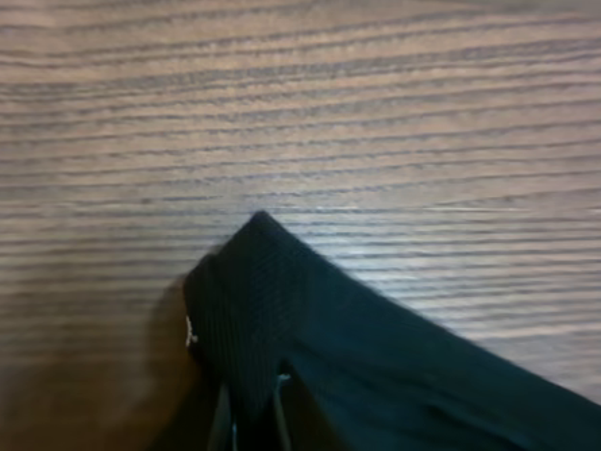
| estimated depth of the spot at (584, 30) | 179 mm |
| the spot at (470, 241) camera distance | 136 mm |
| distance camera to the spot at (114, 212) | 114 mm |
| the spot at (8, 95) distance from lens | 118 mm |
| real distance the spot at (114, 212) to the spot at (160, 65) | 51 mm |
